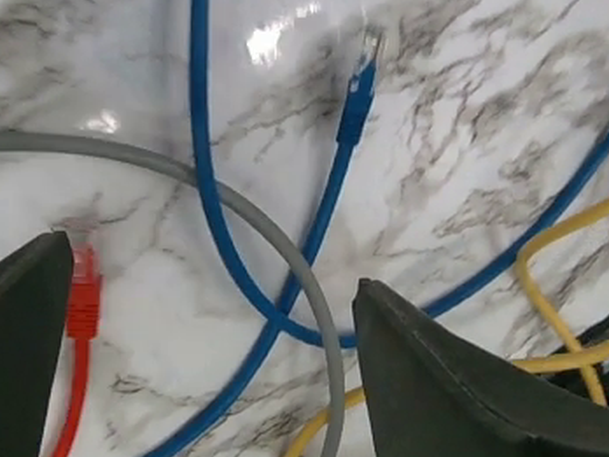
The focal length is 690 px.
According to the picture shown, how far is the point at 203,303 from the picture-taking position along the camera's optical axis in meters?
0.26

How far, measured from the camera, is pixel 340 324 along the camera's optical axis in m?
0.30

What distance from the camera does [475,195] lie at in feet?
1.03

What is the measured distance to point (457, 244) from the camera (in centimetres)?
32.1

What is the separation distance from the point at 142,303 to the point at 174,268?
0.02 m

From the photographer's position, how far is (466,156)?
30.3cm

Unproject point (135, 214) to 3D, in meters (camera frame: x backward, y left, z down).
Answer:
(-0.234, 0.059, -0.005)

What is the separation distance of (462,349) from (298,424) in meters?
0.22

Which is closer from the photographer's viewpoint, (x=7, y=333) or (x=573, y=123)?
(x=7, y=333)

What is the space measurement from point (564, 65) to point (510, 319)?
0.422 ft

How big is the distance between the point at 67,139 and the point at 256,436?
0.528 feet

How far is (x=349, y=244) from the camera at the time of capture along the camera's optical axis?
288 mm

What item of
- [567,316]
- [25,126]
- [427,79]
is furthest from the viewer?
[567,316]

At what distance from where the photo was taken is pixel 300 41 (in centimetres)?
24.1

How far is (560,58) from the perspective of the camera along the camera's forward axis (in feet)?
1.02

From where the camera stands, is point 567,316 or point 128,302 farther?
point 567,316

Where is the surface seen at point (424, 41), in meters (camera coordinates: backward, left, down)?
(-0.269, -0.046, -0.073)

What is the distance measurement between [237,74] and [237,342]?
10.8 cm

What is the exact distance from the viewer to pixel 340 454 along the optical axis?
0.34 meters

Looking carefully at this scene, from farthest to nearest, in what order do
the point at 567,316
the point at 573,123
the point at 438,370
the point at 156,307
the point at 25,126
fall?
the point at 567,316 → the point at 573,123 → the point at 156,307 → the point at 25,126 → the point at 438,370

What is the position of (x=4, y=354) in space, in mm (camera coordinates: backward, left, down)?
(-106, 48, 20)

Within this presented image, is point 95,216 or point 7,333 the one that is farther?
point 95,216
